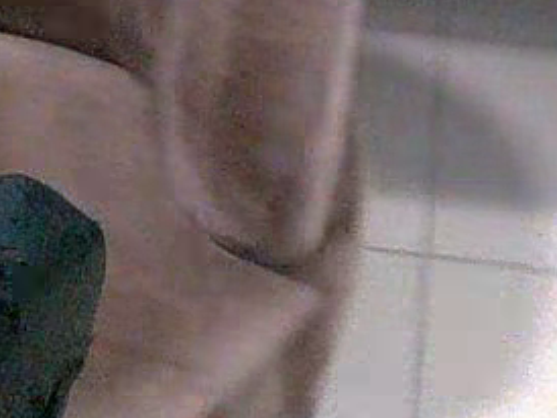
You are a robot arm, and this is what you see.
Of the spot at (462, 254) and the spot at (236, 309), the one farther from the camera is the spot at (462, 254).
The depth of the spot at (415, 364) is 1.05 metres.
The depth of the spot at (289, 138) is 0.58 metres.
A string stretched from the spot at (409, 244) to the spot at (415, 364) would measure 0.20 metres.
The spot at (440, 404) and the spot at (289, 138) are 0.54 metres apart.
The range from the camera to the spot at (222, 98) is 0.59 metres.
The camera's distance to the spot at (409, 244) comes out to 1.19 metres.
